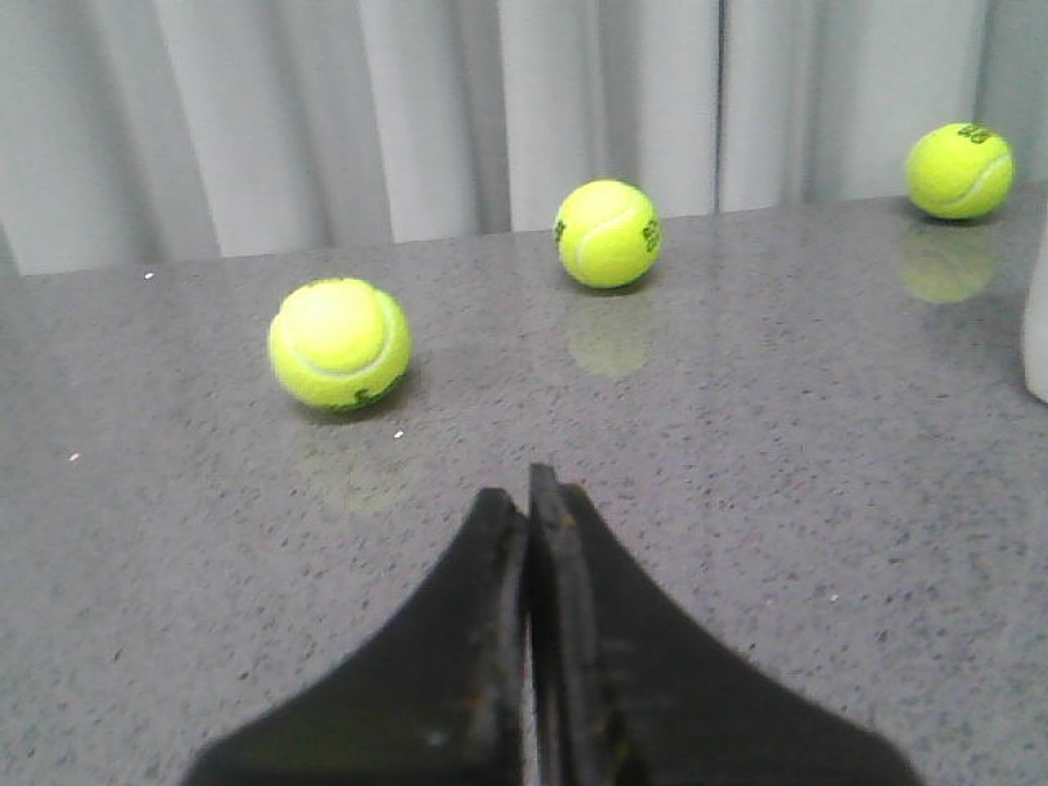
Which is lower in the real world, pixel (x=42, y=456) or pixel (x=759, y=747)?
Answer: Pixel (x=42, y=456) is lower.
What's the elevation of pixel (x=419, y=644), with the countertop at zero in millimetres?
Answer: Its height is 153mm.
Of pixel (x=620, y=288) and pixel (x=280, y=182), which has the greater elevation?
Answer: It's pixel (x=280, y=182).
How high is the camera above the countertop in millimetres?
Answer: The camera is at 211mm.
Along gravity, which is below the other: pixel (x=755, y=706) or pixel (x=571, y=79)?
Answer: Pixel (x=571, y=79) is lower.
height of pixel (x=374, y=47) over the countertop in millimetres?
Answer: It's 147mm up.
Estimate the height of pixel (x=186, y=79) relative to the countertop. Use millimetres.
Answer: It's 137mm up.
